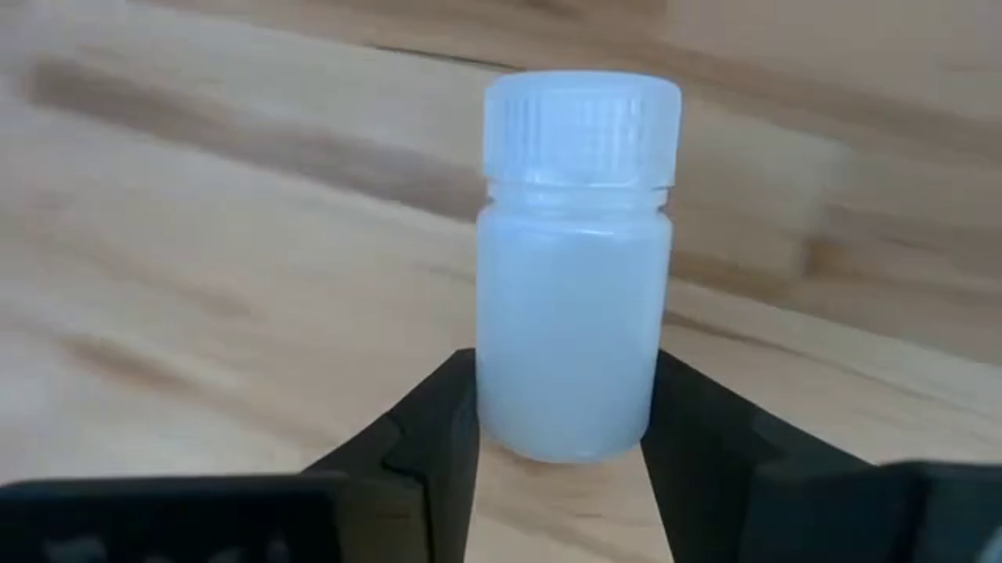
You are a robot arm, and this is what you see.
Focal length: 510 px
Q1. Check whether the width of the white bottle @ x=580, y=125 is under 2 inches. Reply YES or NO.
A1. YES

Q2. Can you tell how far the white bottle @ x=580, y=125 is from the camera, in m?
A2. roughly 0.076 metres

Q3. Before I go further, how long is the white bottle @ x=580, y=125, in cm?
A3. roughly 6.4 centimetres

